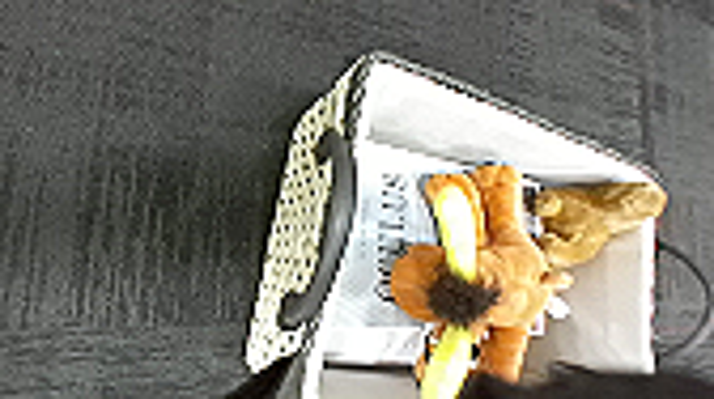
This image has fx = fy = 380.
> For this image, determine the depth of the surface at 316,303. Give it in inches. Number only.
9.5
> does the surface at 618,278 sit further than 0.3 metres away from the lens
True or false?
True
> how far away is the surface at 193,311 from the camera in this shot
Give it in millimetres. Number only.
380
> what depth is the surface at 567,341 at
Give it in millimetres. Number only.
458
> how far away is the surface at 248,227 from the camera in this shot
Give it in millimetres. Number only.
410
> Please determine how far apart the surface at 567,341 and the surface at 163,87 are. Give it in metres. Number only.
0.540
